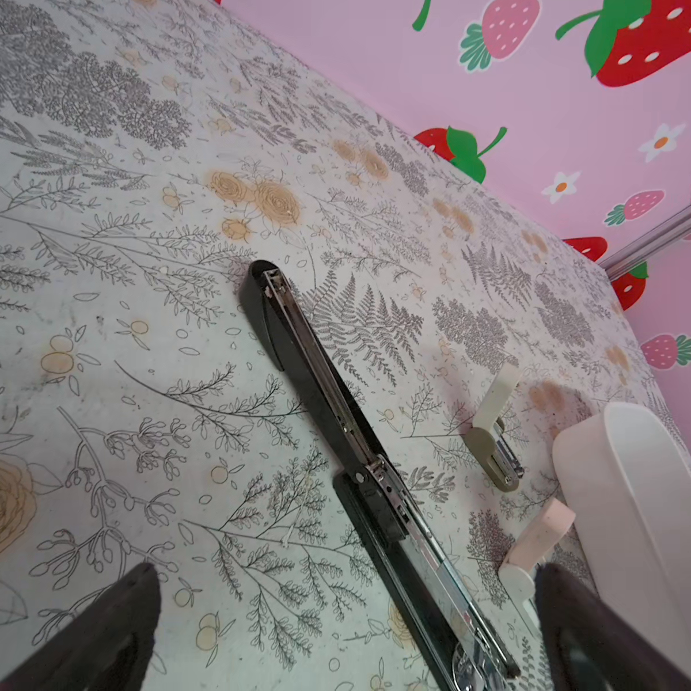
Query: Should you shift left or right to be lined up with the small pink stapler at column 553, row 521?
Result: right
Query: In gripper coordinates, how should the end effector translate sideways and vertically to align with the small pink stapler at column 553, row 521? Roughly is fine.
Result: 132 mm to the right, 110 mm down
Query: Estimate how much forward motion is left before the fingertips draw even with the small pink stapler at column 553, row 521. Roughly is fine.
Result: 116 mm
